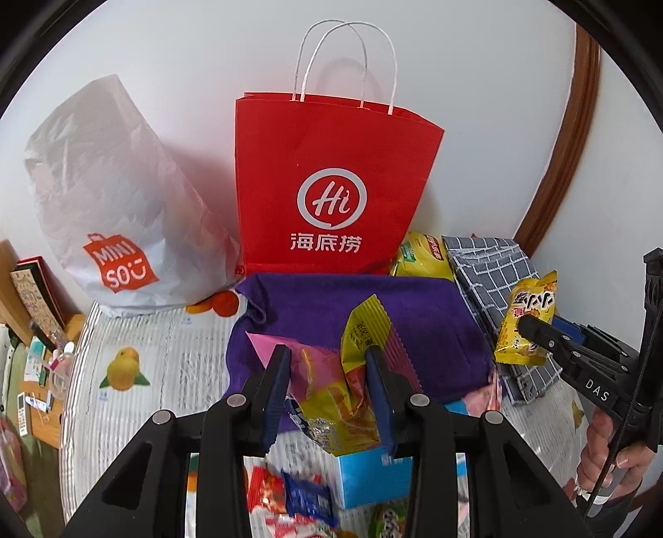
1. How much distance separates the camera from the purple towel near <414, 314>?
38.3cm or so.
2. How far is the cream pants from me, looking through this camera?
I don't see any cream pants in this image.
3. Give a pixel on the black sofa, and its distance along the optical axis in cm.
No black sofa in view, so I can't say.
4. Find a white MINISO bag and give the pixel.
<112, 224>
